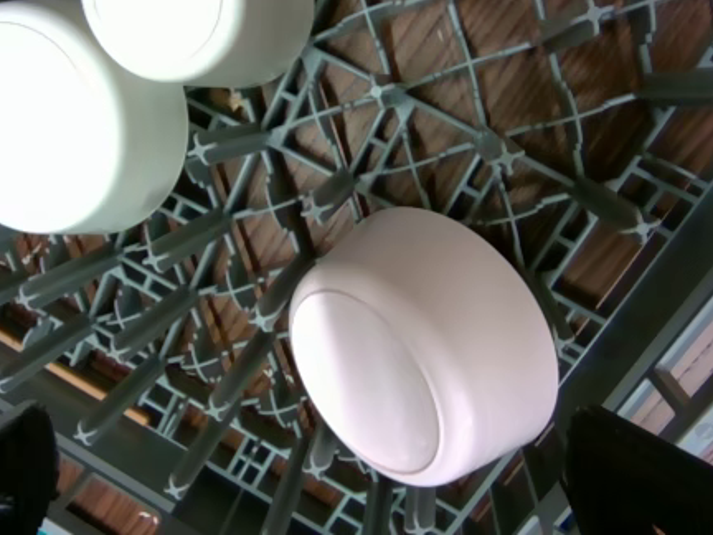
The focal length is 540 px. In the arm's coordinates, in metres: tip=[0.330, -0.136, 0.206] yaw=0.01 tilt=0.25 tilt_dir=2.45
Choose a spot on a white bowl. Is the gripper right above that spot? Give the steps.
White bowl: pixel (61, 132)
Where the gripper would land: (371, 242)
Gap right in the picture ≈ -0.130 m
Gap up in the picture ≈ 0.041 m
Picture right, in the arm's axes = (cos(yaw), sin(yaw)) = (cos(0.01), sin(0.01)) = (1.000, 0.010)
Picture up, in the arm's axes = (-sin(yaw), cos(yaw)) = (-0.010, 1.000)
Move = gap right × picture right + gap up × picture up = -0.130 × (1.000, 0.010) + 0.041 × (-0.010, 1.000) = (-0.130, 0.040) m
Goal = tip + move = (0.330, -0.136) + (-0.130, 0.040) = (0.200, -0.096) m
Length of the move = √((-0.130)² + 0.040²) = 0.136 m
Lined up (within 0.02 m)? 0.136 ≥ 0.02, so no
